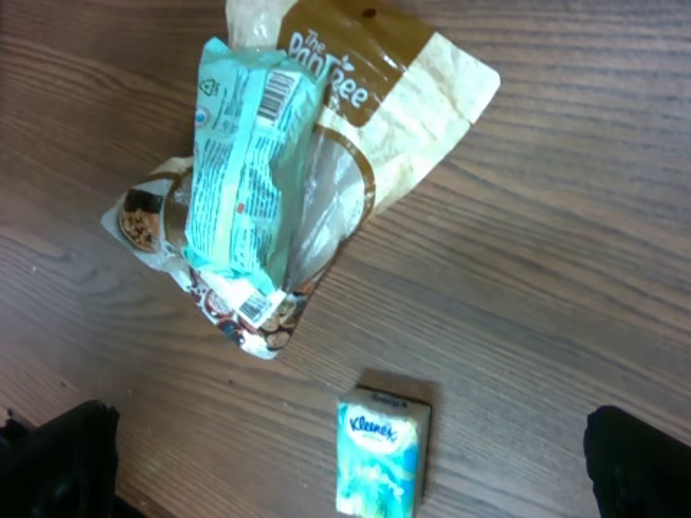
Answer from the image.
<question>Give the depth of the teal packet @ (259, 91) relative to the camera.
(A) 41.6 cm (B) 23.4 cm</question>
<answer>(B)</answer>
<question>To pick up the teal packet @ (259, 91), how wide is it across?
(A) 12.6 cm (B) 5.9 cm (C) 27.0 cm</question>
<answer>(B)</answer>
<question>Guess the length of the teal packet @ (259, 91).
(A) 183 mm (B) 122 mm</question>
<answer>(B)</answer>
